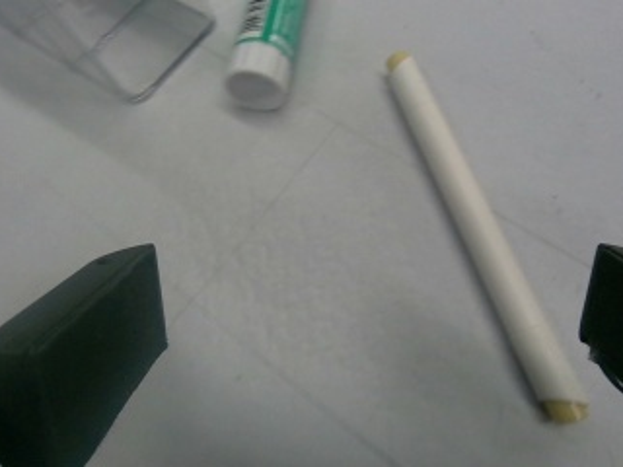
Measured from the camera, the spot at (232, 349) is 15.1 centimeters away.
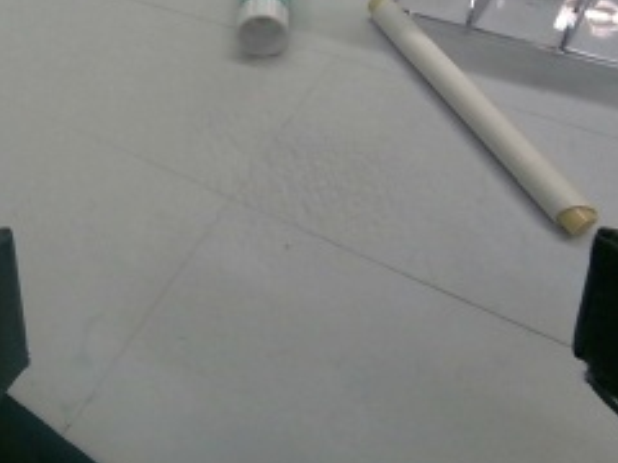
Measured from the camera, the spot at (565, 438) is 18.0 centimeters away.
